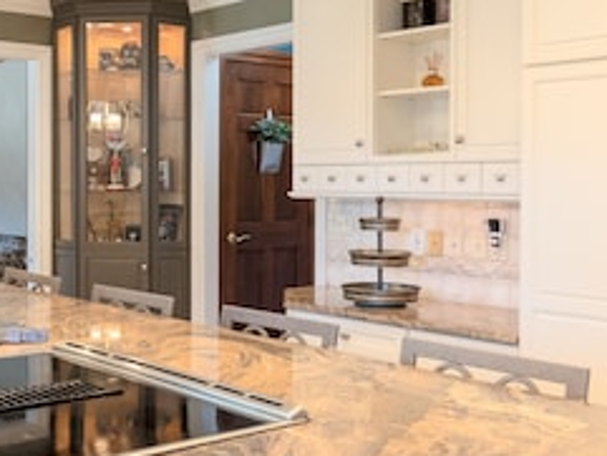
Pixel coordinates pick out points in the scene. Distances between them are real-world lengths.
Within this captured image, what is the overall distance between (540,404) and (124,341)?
988 mm

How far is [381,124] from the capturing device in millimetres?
4279

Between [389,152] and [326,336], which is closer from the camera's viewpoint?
[326,336]

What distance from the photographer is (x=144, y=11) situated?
5.37 meters

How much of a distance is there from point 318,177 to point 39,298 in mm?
1789

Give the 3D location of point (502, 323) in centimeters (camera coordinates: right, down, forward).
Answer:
(74, 37, 370)

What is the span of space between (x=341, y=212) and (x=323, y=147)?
451 millimetres

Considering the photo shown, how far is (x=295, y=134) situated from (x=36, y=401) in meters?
3.07

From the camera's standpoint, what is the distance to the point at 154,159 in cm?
546

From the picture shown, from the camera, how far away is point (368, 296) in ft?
13.1

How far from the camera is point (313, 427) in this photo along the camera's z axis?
1.53 metres

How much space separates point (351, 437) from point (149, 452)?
1.11 feet

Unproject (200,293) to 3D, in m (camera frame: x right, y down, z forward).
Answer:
(-0.63, 0.40, 5.54)

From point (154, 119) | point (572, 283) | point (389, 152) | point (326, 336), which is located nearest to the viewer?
point (326, 336)

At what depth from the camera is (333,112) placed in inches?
171

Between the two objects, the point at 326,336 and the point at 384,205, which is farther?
the point at 384,205

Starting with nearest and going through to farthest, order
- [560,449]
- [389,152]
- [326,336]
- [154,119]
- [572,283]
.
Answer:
[560,449] → [326,336] → [572,283] → [389,152] → [154,119]

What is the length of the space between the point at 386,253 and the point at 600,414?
2580mm

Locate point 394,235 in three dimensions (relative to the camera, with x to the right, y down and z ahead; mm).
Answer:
(409, 41, 4481)

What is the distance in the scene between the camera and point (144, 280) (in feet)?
17.8

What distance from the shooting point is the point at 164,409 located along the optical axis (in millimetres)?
1609

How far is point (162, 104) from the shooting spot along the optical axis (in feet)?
18.0
